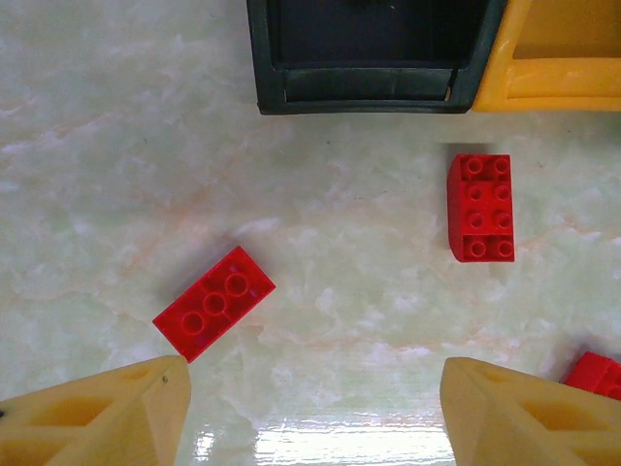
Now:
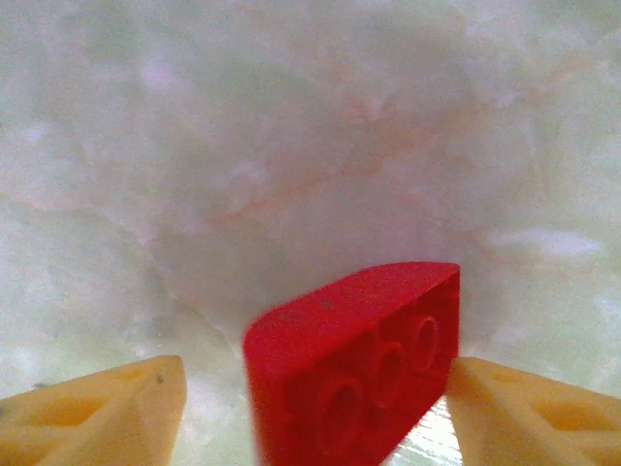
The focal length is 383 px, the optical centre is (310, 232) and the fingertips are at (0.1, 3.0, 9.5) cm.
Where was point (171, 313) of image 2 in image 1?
[117, 321]
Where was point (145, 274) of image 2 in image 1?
[100, 308]
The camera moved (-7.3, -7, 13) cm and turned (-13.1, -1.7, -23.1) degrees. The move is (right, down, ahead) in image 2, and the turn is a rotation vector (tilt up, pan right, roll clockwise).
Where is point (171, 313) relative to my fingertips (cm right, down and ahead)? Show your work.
Same point in image 1: (117, 321)
Lens distortion: small
Without the rotation = (117, 321) rotated by (13.1, 1.7, 23.1) degrees = (130, 155)
Disparity in y = 155 - 313 = -158 px
Pixels from centre = 155 - 232 = -77 px
Depth = (focal length * move down - pixels from centre * move ahead) / disparity = (383 * (-7) - (-77) * 13) / (-158) = (-2681 - (-1001)) / (-158) = -1680 / (-158) = 10.6 cm
Right of the camera = (x - centre x) * depth / focal length = (171 - 310) * 10.6 / 383 = -3.8 cm
Down from the camera = (y - centre y) * depth / focal length = (313 - 232) * 10.6 / 383 = 2.2 cm
From the fingertips = (right, down, depth) - fingertips = (-3.8, 2.2, 10.6) - (0.1, 3.0, 9.5) = (-3.9, -0.8, 1.1) cm
Is that point where the fingertips would close? maybe
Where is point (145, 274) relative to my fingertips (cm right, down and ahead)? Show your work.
Same point in image 1: (100, 308)
Lens distortion: small
Without the rotation = (100, 308) rotated by (13.1, 1.7, 23.1) degrees = (118, 136)
Disparity in y = 136 - 274 = -138 px
Pixels from centre = 136 - 232 = -96 px
Depth = (focal length * move down - pixels from centre * move ahead) / disparity = (383 * (-7) - (-96) * 13) / (-138) = (-2681 - (-1248)) / (-138) = -1433 / (-138) = 10.4 cm
Right of the camera = (x - centre x) * depth / focal length = (145 - 310) * 10.4 / 383 = -4.5 cm
Down from the camera = (y - centre y) * depth / focal length = (274 - 232) * 10.4 / 383 = 1.1 cm
From the fingertips = (right, down, depth) - fingertips = (-4.5, 1.1, 10.4) - (0.1, 3.0, 9.5) = (-4.6, -1.9, 0.9) cm
Is that point where the fingertips would close? no
